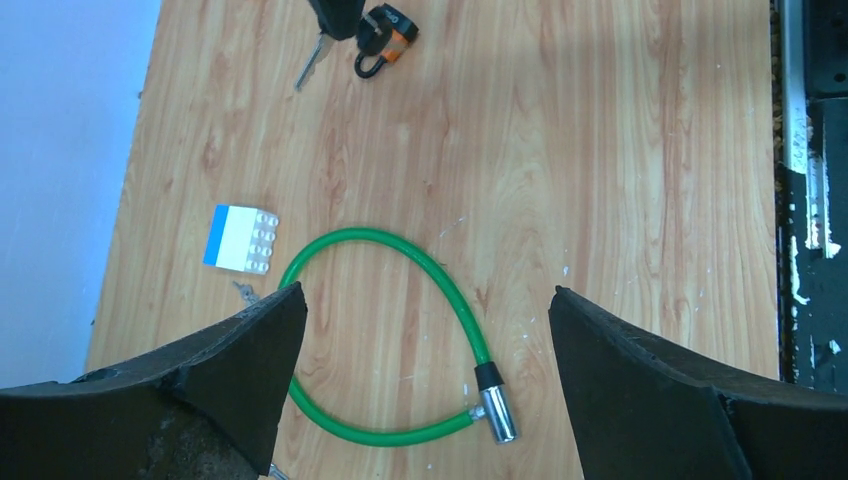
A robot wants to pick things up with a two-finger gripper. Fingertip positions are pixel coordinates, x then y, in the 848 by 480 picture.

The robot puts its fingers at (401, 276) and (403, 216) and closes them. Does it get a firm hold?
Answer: Yes

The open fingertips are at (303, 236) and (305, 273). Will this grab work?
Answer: No

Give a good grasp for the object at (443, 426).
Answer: [[412, 418], [416, 452]]

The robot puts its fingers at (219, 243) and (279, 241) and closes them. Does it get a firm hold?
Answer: Yes

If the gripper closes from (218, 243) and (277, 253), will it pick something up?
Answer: Yes

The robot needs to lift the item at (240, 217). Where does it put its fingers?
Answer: [[228, 275], [249, 205]]

